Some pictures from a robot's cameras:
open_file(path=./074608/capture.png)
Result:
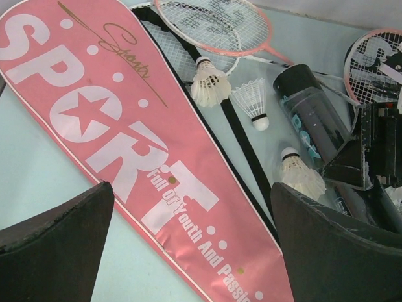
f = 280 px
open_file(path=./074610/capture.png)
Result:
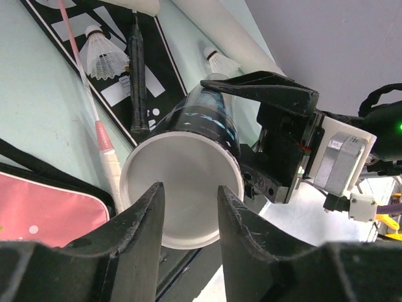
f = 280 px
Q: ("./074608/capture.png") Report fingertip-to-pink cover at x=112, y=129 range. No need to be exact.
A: 12 in.
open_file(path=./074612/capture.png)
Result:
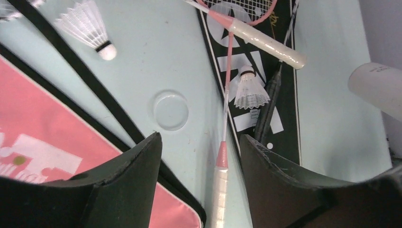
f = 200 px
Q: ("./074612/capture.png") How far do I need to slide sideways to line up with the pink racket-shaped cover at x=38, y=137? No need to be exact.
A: 9 in left.
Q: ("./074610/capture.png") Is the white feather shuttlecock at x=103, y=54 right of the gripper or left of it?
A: Left.
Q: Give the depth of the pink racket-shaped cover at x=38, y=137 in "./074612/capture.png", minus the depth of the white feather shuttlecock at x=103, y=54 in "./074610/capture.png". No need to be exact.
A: -7 in.
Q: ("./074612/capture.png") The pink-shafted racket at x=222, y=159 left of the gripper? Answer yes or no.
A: No.
